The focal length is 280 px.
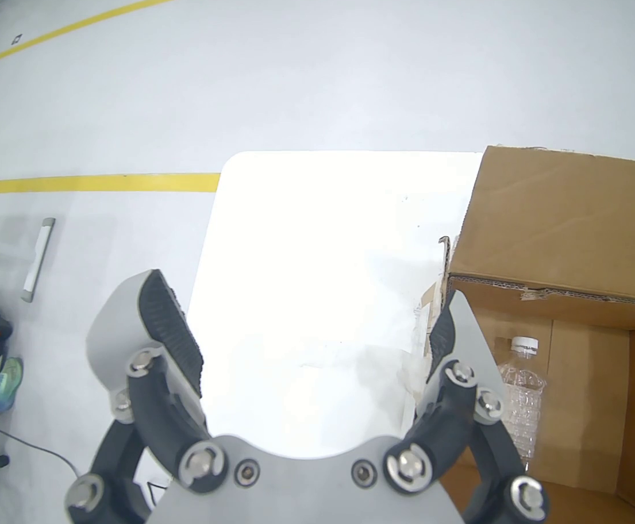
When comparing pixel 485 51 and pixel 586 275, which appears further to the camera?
pixel 485 51

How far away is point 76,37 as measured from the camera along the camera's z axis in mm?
1986

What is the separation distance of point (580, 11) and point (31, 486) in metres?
3.568

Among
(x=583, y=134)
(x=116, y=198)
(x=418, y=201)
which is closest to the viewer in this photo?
(x=418, y=201)

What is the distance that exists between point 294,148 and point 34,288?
1580 mm

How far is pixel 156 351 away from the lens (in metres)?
0.085

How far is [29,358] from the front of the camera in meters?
1.244

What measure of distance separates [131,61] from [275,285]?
217.3 centimetres

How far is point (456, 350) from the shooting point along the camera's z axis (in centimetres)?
9.3

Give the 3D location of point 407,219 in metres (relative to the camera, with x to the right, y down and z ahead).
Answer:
(0.154, -0.072, 0.478)

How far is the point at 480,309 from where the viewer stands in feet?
1.336

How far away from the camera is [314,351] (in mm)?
445

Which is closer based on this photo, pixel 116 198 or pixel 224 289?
pixel 224 289

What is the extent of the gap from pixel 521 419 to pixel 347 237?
1.188 feet

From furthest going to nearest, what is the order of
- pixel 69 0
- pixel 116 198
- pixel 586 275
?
pixel 69 0 > pixel 116 198 > pixel 586 275

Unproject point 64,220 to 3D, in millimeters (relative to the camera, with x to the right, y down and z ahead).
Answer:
(-1419, -240, 1449)

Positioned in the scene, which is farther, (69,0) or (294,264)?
(69,0)

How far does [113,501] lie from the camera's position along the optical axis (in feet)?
0.194

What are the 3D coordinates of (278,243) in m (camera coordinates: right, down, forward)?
(-0.072, -0.033, 0.507)

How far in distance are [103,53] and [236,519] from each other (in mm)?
2778

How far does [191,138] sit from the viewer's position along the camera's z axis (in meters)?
1.443

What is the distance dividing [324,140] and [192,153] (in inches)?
27.04

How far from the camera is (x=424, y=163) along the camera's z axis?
1.633 feet
